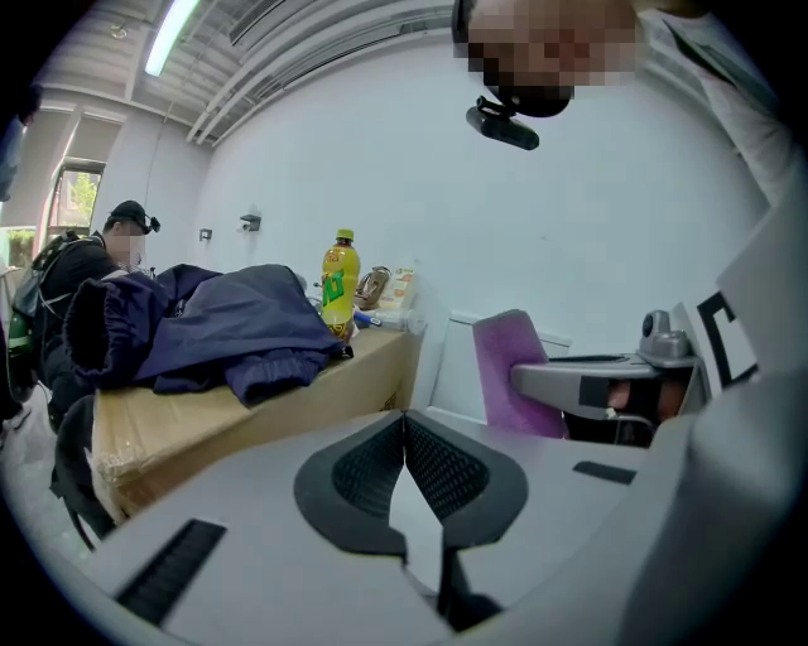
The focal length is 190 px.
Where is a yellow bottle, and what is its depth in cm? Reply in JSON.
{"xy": [337, 289], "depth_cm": 30.6}
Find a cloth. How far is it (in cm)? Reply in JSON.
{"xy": [503, 343], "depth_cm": 15.1}
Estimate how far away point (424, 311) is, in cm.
77.4
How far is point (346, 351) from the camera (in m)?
0.277
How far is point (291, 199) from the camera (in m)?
0.974
